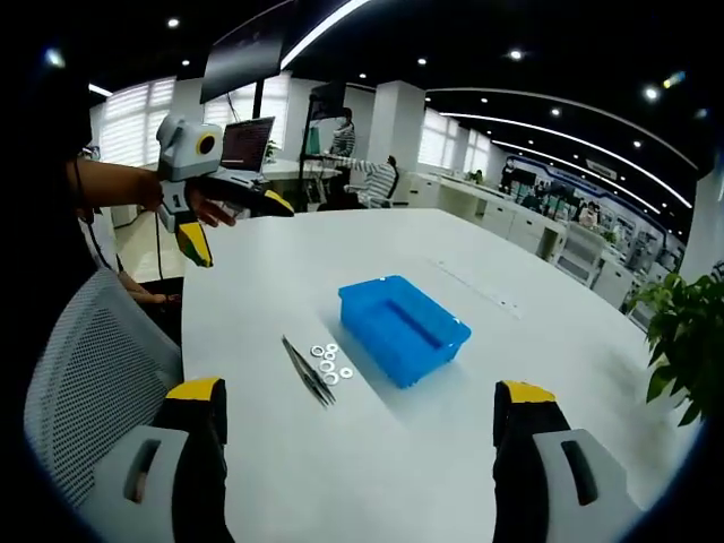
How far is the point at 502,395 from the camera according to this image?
0.087 m

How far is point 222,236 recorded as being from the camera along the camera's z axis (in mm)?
582

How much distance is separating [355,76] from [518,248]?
13.787ft

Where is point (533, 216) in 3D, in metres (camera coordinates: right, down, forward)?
(1.916, -0.681, 2.140)

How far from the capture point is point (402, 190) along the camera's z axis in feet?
13.923

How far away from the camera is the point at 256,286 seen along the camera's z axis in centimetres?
40.9

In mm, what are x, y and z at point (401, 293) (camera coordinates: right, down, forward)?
(64, 28, 403)

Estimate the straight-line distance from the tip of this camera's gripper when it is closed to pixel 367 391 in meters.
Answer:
0.154

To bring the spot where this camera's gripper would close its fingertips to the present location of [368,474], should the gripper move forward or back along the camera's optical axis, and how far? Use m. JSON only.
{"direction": "forward", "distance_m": 0.045}

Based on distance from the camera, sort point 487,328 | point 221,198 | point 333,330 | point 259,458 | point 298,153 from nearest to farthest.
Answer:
point 259,458, point 221,198, point 333,330, point 487,328, point 298,153

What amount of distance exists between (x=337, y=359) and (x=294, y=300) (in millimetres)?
143

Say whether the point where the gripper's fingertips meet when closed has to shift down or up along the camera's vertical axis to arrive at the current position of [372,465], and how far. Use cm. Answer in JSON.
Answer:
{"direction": "down", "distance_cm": 12.1}

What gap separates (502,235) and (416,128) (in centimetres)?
273.1

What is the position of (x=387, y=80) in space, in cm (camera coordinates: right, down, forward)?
(43.6, -352.6, 322.1)

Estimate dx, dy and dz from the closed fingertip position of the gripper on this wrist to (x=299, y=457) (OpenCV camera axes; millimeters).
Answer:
(-65, 112, 51)

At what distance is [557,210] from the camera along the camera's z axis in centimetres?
344.0

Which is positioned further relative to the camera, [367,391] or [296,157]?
[296,157]

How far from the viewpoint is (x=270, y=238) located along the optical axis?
1.997ft

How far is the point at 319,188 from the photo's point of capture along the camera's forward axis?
2.315 metres

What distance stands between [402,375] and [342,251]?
0.389 meters

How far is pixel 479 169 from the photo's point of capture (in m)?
5.358

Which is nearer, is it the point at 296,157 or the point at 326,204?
the point at 326,204

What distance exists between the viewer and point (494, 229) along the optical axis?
2397 millimetres

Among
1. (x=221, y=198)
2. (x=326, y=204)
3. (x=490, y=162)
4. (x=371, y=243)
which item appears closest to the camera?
(x=221, y=198)

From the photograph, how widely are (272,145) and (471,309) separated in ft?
10.695

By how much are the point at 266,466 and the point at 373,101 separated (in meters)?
5.194

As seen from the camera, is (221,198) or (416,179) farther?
(416,179)
